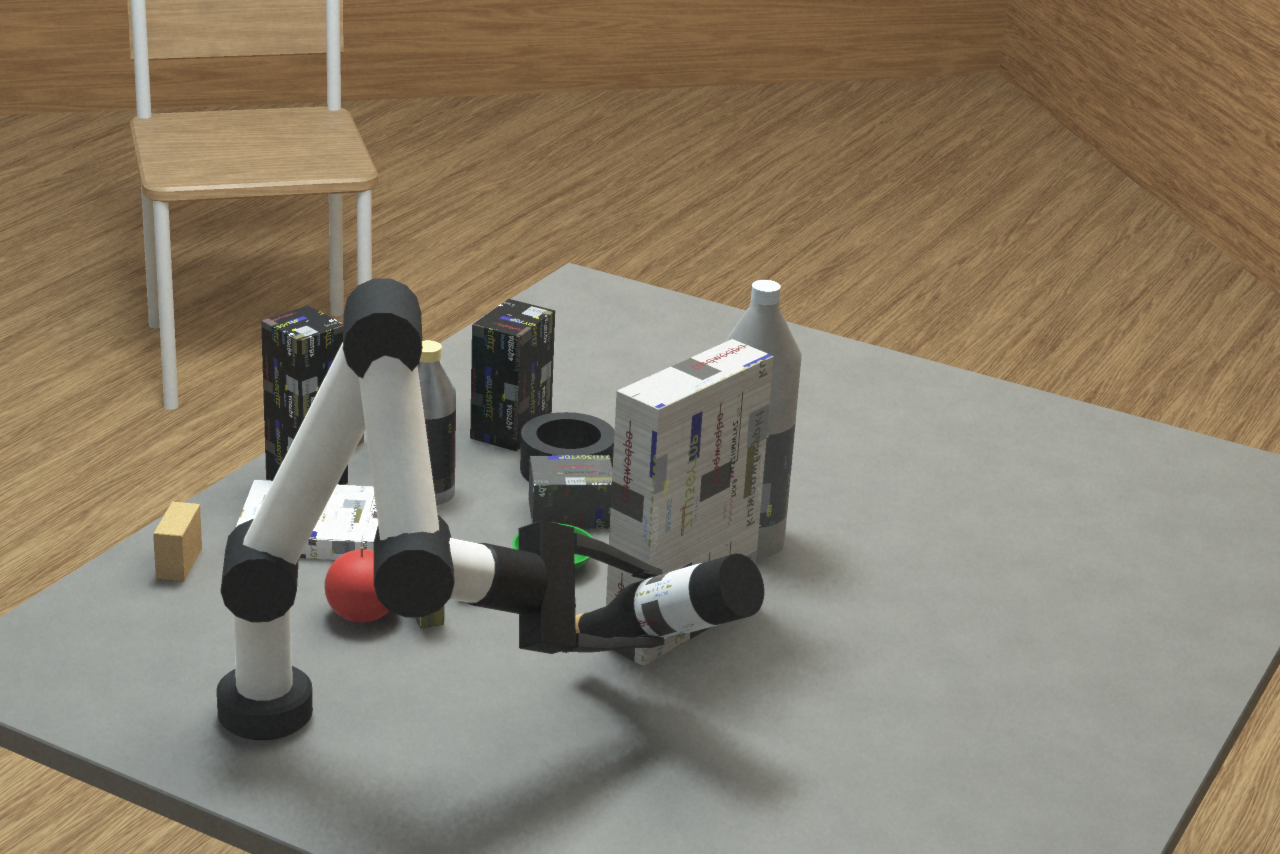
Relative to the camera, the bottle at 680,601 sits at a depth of 6.8 ft.
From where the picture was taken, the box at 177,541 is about 7.7 ft away.
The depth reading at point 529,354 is 8.6 ft.
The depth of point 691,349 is 9.7 ft.
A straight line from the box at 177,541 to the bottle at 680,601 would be 1.9 ft long.
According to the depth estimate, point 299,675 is 7.1 ft from the camera.
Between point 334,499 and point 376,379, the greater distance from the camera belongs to point 334,499.
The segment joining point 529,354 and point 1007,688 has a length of 2.3 ft.
